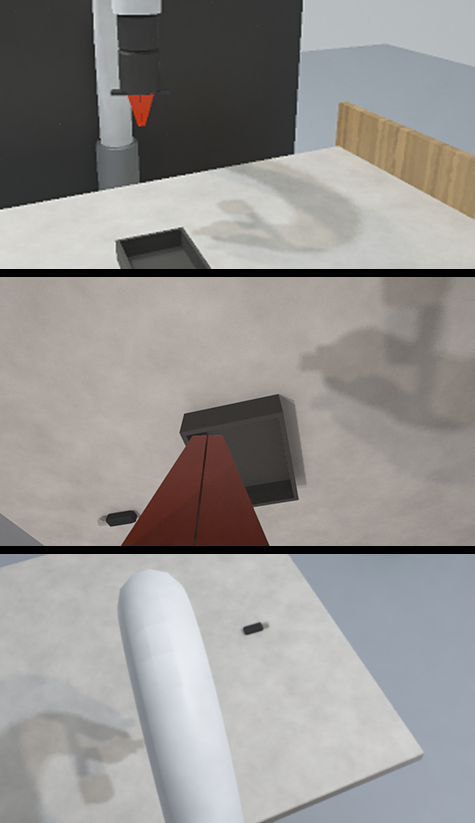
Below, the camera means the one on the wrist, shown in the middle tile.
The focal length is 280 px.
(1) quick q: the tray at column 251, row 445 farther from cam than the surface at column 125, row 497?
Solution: No.
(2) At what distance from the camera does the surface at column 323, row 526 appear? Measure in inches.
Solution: Its depth is about 16.6 in.
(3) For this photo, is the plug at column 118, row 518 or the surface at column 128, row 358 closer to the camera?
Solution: The surface at column 128, row 358 is nearer the lens.
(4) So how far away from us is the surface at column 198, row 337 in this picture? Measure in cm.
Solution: It's about 24.7 cm away.
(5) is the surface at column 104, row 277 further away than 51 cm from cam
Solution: No.
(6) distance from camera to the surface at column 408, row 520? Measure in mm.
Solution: Looks like 415 mm.
